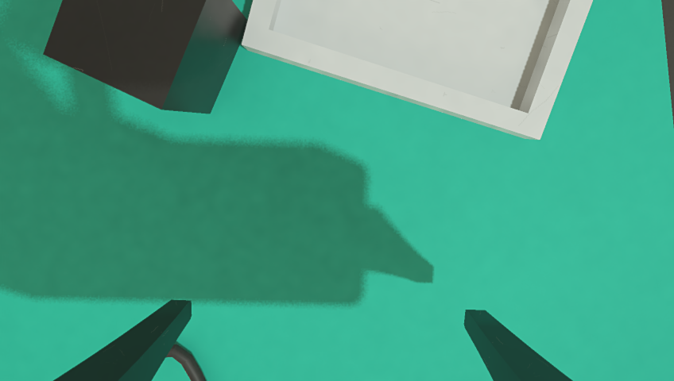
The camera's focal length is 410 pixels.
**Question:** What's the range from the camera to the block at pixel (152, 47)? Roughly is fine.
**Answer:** Approximately 4 inches.

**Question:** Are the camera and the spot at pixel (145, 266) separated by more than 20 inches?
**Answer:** No.

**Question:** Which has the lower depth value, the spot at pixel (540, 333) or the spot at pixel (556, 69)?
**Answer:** The spot at pixel (556, 69).

